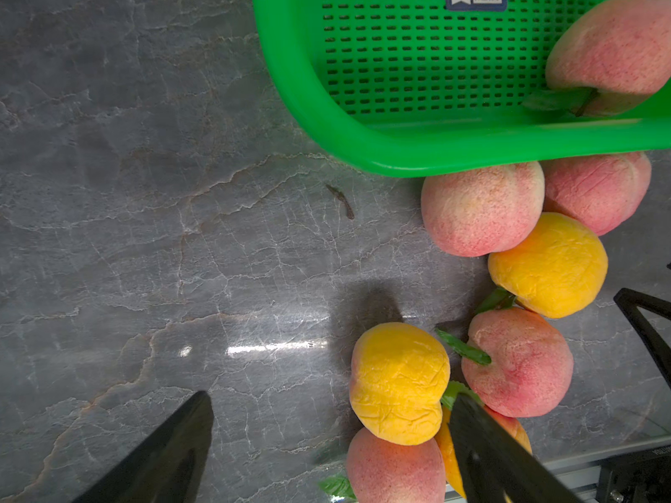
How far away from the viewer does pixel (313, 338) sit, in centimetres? 23.4 centimetres
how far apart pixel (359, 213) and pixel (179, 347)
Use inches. 6.6 inches
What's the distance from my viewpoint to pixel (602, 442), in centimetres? 35.5 centimetres
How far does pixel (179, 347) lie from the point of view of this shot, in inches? 8.2 inches
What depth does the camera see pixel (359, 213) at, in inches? 9.0 inches
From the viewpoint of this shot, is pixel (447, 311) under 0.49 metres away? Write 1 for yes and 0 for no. 1
